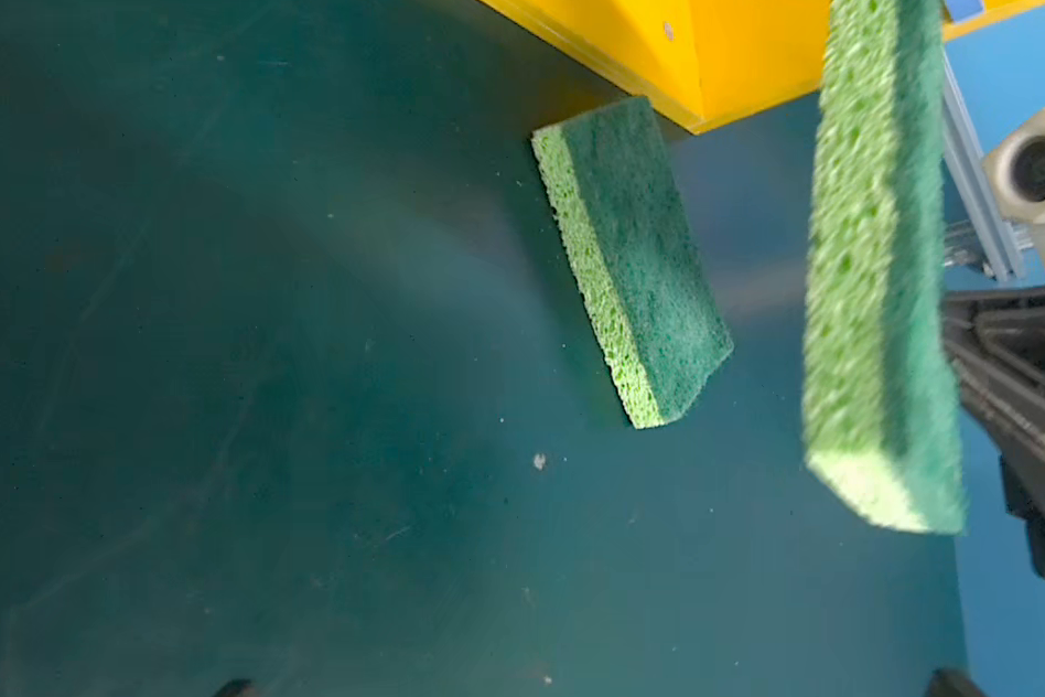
The physical length of the green sponge near (599, 152) comes to roughly 11.2 centimetres.
